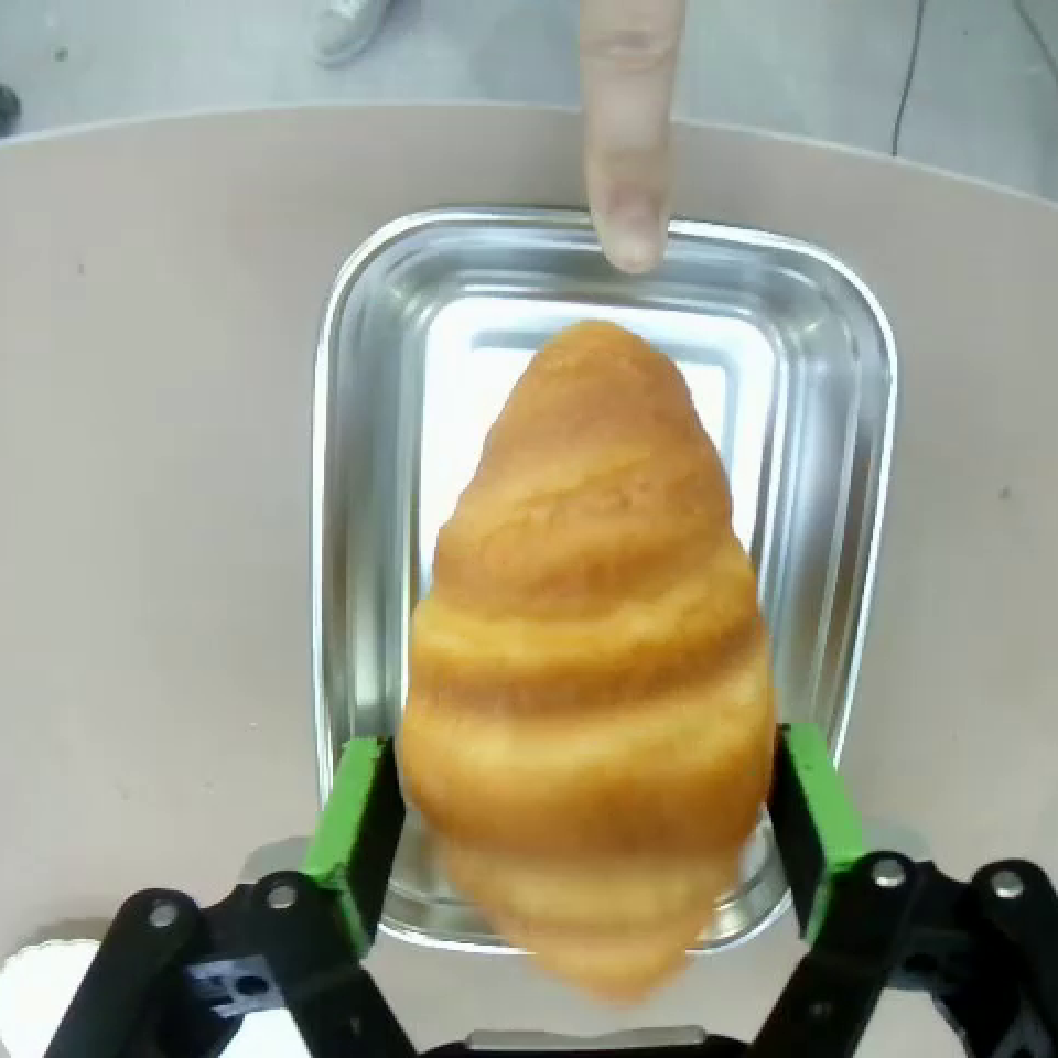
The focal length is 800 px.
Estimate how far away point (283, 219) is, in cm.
20.5
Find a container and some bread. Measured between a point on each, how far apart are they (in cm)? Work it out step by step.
Container: at (829, 444), depth ≈ 19.2 cm
Bread: at (589, 651), depth ≈ 11.4 cm
Gap across the image ≈ 7.7 cm
Depth gap = 19.2 - 11.4 = 7.8 cm
Total distance = √(gap across the image² + depth gap²) = √(7.7² + 7.8²) = 11.0 cm
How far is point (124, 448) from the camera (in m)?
0.221
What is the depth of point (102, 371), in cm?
21.5
